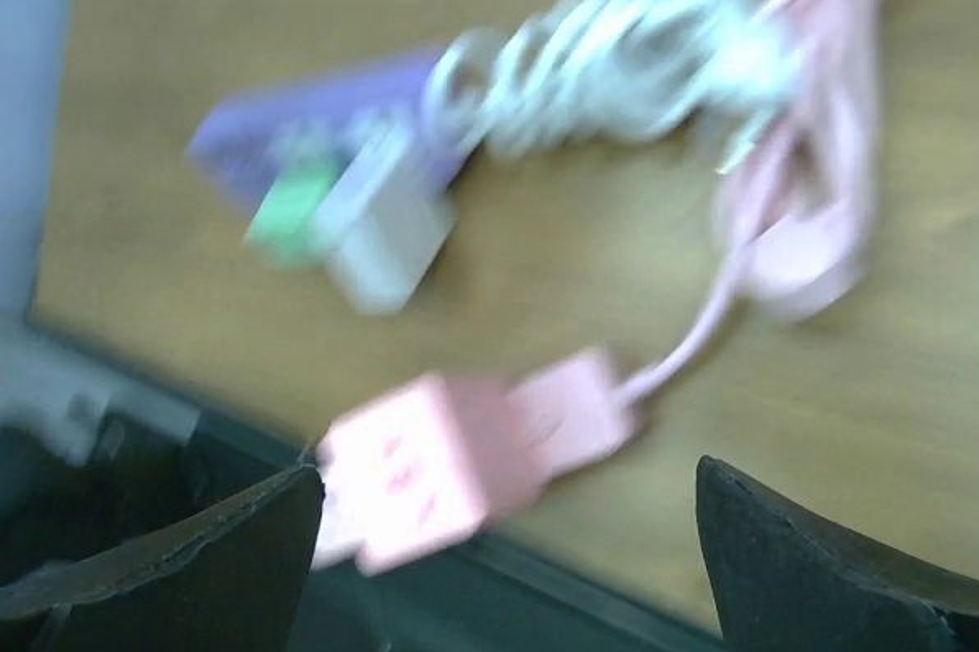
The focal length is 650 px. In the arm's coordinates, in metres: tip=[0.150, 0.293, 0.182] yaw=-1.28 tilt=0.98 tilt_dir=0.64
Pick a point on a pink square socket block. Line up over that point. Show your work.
Pink square socket block: pixel (424, 463)
Spot straight below the gripper: (684, 442)
Gap right in the picture ≈ -0.079 m
Gap up in the picture ≈ -0.005 m
Picture right, in the arm's axes = (cos(yaw), sin(yaw)) = (cos(-1.28), sin(-1.28)) = (0.287, -0.958)
Picture up, in the arm's axes = (-sin(yaw), cos(yaw)) = (0.958, 0.287)
Move = gap right × picture right + gap up × picture up = -0.079 × (0.287, -0.958) + (-0.005) × (0.958, 0.287) = (-0.027, 0.074) m
Target = tip + move = (0.150, 0.293) + (-0.027, 0.074) = (0.123, 0.367) m
Distance to move = √((-0.027)² + 0.074²) = 0.079 m
Lined up to begin with (within 0.02 m)? 0.079 ≥ 0.02, so no
